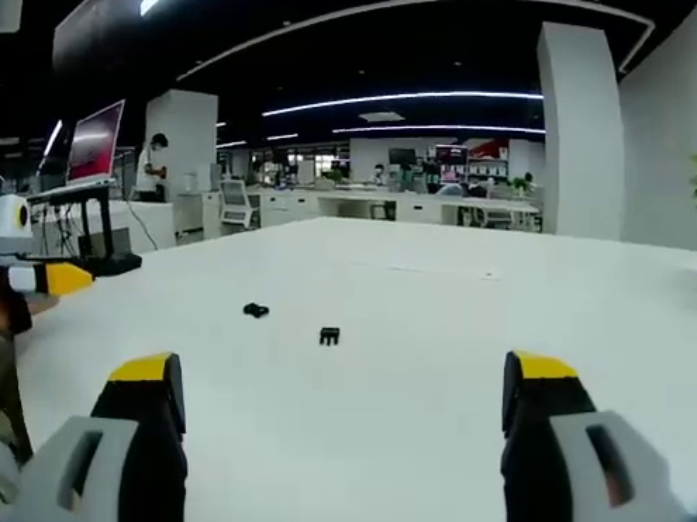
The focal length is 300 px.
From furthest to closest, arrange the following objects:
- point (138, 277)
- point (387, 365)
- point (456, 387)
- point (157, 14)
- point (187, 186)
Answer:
1. point (187, 186)
2. point (157, 14)
3. point (138, 277)
4. point (387, 365)
5. point (456, 387)

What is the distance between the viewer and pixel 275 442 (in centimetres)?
17.4

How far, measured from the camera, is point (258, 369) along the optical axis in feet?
0.861

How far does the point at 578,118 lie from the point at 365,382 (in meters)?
3.165

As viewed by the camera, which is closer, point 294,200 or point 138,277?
point 138,277

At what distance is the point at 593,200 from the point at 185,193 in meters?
5.262

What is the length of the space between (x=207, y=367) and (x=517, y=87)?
4.916 m

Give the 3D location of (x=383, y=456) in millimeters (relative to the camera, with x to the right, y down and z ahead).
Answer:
(24, 132, 167)

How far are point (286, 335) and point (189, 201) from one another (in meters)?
4.630

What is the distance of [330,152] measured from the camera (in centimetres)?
533.3

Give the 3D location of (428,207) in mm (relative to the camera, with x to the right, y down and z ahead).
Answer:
(727, -475, 2579)

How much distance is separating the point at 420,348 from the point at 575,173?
115.72 inches

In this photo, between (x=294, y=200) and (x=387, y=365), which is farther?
(x=294, y=200)

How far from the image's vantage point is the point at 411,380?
0.256 metres

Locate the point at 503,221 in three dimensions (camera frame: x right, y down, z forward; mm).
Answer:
(1673, -391, 2870)

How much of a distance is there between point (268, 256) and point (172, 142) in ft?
15.324

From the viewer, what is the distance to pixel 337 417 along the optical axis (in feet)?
0.678

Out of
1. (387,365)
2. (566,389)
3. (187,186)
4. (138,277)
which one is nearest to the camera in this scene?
(566,389)

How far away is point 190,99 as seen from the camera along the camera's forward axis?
4.037 metres

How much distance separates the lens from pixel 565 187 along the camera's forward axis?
2236mm

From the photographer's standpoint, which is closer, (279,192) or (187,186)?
(279,192)

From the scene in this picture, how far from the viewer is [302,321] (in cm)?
38.1

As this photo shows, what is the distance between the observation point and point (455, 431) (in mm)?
185
